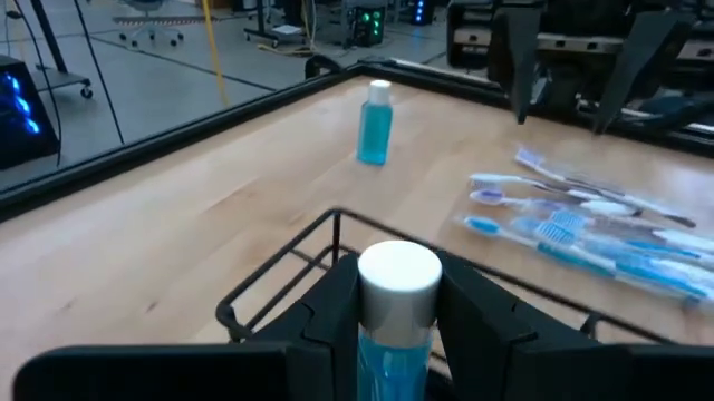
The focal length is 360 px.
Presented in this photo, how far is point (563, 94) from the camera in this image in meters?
0.579

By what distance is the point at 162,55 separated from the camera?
12.693 feet

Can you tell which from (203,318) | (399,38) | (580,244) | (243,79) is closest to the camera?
(203,318)

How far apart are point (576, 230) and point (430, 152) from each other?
0.192 m

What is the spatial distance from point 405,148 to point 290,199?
7.06 inches

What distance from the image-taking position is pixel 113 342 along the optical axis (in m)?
0.211

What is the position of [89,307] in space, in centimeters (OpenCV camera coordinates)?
(-17.3, 6.7, 22.9)

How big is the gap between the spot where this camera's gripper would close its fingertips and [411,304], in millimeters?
21

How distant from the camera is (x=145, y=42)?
166.95 inches

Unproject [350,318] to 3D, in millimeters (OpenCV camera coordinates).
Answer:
(-2, 24, 77)

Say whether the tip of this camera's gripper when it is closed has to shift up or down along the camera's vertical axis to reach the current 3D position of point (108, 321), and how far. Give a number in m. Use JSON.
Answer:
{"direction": "down", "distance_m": 0.054}

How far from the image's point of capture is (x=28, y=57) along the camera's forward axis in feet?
9.386

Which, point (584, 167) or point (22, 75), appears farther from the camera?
point (22, 75)

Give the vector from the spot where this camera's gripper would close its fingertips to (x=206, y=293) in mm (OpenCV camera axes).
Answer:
(-115, 42, 137)

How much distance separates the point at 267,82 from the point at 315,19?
6.223 ft

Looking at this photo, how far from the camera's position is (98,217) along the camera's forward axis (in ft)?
0.994

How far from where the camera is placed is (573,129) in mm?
561

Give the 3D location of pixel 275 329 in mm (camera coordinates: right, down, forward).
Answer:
(-15, 22, 63)

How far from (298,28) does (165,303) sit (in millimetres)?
5119

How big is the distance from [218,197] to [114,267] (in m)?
0.106

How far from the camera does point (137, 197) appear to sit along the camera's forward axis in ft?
1.082

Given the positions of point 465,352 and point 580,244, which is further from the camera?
point 580,244

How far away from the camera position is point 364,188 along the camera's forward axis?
37.3 centimetres

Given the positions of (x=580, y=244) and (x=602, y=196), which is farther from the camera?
(x=602, y=196)

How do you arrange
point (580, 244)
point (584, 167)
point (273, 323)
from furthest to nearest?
point (584, 167) > point (580, 244) > point (273, 323)

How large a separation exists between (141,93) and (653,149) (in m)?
3.382

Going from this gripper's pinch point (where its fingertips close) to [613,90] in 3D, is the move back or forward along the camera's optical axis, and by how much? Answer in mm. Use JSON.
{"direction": "forward", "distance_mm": 100}
